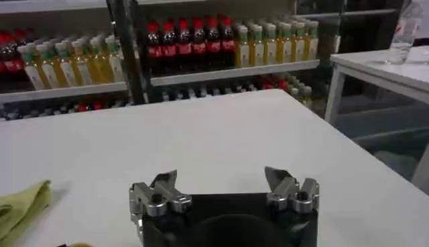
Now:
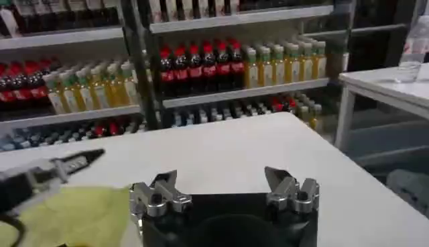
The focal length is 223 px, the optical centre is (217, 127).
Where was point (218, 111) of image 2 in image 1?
[207, 91]
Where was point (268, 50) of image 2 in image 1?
[260, 28]
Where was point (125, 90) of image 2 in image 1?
[109, 66]
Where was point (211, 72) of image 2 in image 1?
[201, 50]
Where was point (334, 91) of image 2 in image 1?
[322, 75]
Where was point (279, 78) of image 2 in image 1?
[271, 58]
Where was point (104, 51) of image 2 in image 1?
[87, 24]
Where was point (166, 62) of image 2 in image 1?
[154, 37]
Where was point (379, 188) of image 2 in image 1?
[369, 160]
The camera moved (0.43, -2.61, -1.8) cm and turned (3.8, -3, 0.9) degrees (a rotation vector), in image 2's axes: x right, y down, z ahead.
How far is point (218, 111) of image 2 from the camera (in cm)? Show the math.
In image 1: (207, 91)
Lens distortion: small
Corrected for the turn = (207, 91) rotated by (-3.8, 3, -0.9) degrees = (218, 106)
Parallax in y = 106 − 111 = -5 px, too small to triangulate
Depth by eye ≈ 134.5 cm
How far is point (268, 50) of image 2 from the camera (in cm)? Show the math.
In image 1: (260, 28)
Lens distortion: small
Corrected for the turn = (260, 28) rotated by (-3.8, 3, -0.9) degrees = (269, 43)
Parallax in y = 43 − 50 = -7 px, too small to triangulate
Depth by eye ≈ 112.6 cm
